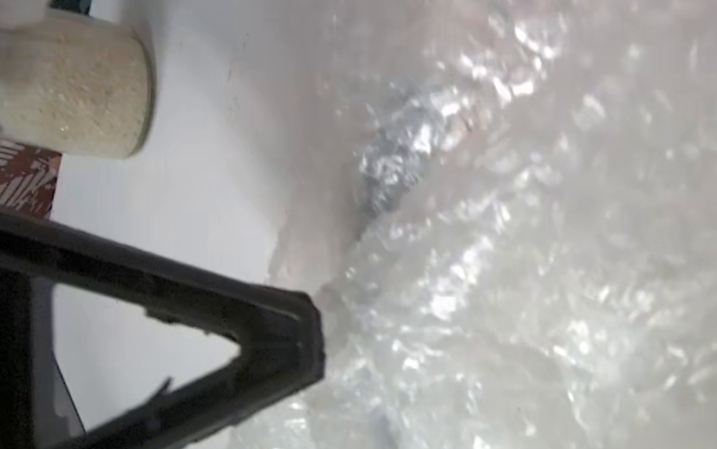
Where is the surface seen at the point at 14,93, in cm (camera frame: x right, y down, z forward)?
(-14.3, -5.1, 31.0)

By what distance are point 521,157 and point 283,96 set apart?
0.425 ft

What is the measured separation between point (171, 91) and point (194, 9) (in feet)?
0.127

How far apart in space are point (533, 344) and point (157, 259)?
0.253 feet

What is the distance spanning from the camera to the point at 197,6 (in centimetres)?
29.9

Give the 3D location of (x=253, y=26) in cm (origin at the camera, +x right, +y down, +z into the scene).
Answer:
(-3.7, -7.2, 26.0)

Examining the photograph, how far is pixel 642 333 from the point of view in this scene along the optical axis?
0.350 ft

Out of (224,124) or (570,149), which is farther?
(224,124)

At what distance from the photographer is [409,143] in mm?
177

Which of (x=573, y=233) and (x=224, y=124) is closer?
(x=573, y=233)

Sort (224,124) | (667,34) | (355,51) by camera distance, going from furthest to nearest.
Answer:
(224,124) → (355,51) → (667,34)

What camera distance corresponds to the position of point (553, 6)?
137mm

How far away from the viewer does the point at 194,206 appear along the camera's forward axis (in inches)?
11.66

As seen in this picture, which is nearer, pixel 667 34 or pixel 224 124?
pixel 667 34

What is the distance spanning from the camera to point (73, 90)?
0.315 m

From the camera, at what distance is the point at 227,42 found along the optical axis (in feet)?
0.908

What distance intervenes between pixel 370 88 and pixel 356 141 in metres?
0.017

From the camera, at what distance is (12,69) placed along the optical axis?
307mm

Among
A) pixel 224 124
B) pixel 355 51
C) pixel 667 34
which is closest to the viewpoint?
pixel 667 34

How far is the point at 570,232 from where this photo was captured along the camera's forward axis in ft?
0.390

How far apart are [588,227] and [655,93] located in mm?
29

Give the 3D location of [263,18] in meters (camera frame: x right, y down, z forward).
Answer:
(-0.033, -0.074, 0.254)

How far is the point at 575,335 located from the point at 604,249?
1.8 centimetres
